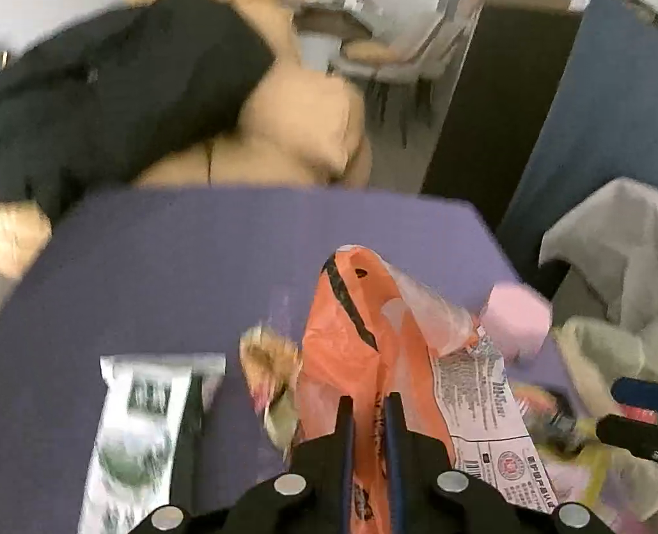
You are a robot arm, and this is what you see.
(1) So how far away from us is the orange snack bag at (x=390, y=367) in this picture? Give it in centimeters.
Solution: 11.4 centimeters
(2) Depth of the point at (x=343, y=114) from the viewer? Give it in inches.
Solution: 22.1 inches
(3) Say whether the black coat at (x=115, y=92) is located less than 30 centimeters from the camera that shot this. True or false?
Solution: False
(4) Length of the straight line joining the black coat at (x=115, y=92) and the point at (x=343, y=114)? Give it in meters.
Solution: 0.365 meters
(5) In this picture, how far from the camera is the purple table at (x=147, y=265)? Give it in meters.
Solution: 0.347 meters
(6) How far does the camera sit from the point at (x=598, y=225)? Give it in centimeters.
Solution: 52.8 centimeters
